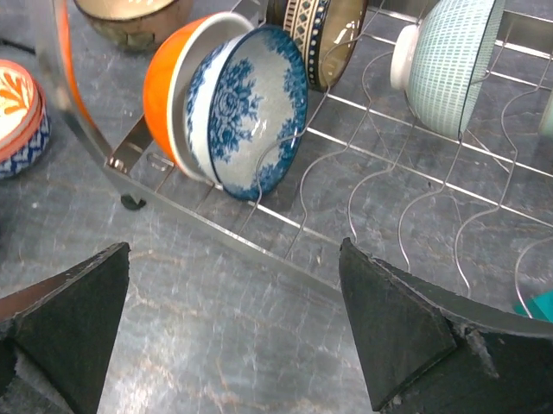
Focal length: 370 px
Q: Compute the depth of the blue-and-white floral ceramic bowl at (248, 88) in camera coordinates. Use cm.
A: ~29.7 centimeters
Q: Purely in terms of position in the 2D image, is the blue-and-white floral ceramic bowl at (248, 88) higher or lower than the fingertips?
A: Higher
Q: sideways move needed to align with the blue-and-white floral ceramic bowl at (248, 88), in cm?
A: Right 1.0 centimeters
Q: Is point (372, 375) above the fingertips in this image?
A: No
